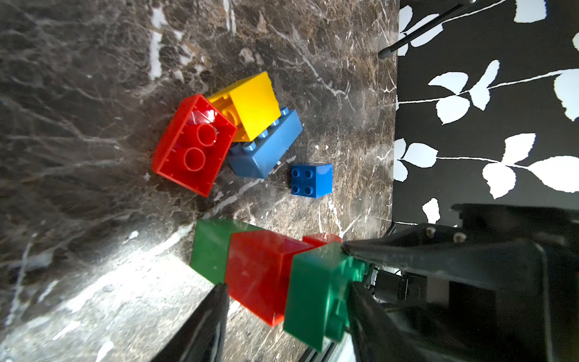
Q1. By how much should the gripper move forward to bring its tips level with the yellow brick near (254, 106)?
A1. roughly 0.080 m

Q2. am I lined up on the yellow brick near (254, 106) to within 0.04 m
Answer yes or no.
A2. no

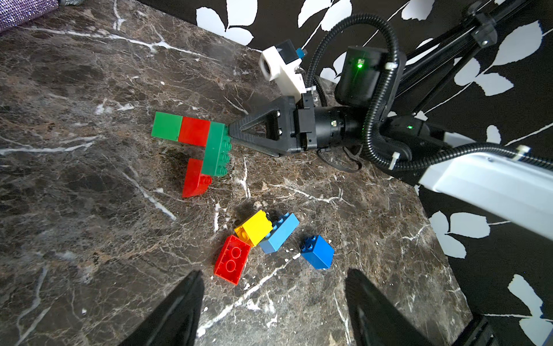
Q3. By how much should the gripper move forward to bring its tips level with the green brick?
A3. roughly 0.156 m

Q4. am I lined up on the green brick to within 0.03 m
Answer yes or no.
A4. no

